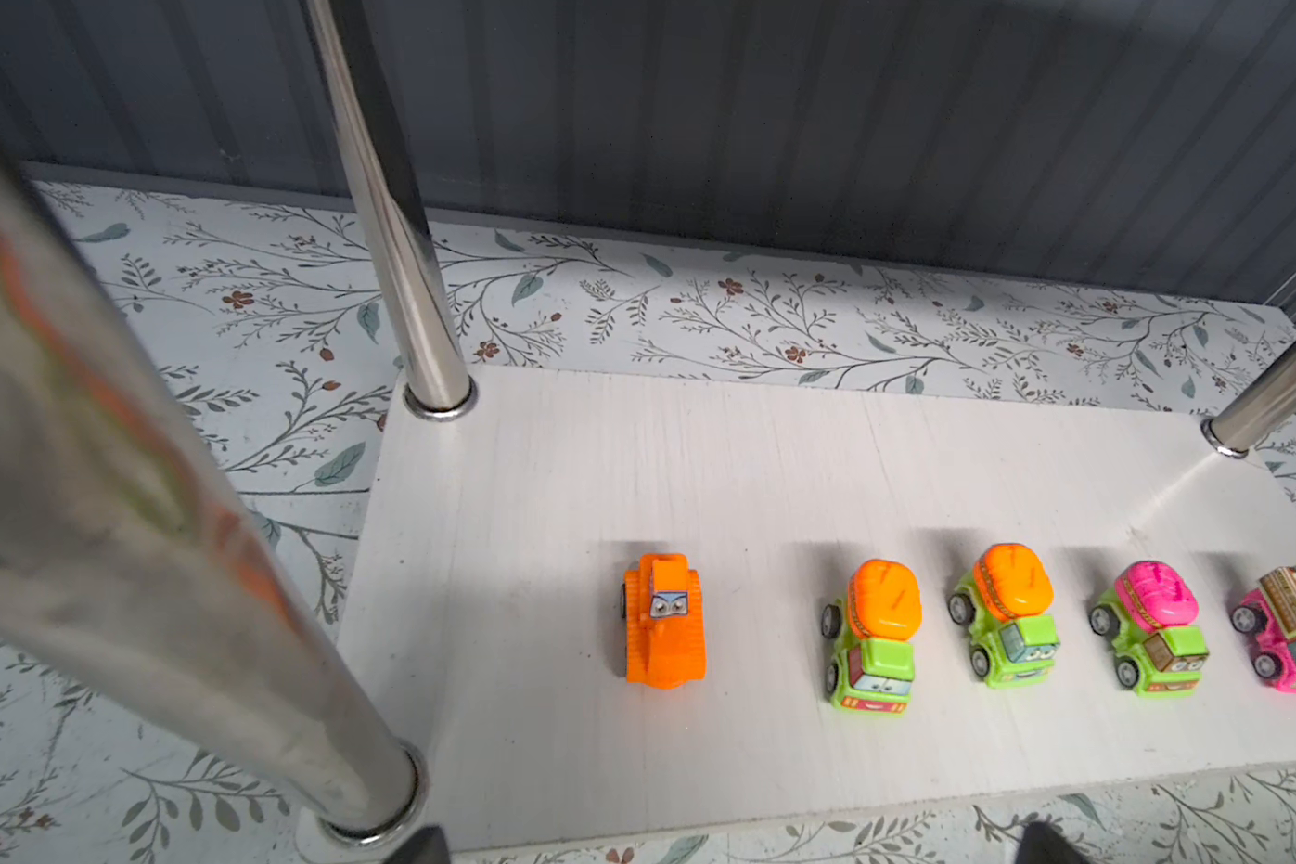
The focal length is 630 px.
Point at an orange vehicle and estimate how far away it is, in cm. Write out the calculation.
Location: (660, 593)
Edges: (626, 624), (702, 618)
Size in the image = sqrt((702 - 626)^2 + (624 - 618)^2) = 76 px
True size: about 2.7 cm
Distance = focal length * true size / size in the image = 630 * 2.7 / 76 = 22.4 cm
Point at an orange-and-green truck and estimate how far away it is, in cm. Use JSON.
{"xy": [870, 621], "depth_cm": 23.3}
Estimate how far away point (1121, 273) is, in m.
0.628
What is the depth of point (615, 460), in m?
0.286
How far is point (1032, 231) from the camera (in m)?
0.574
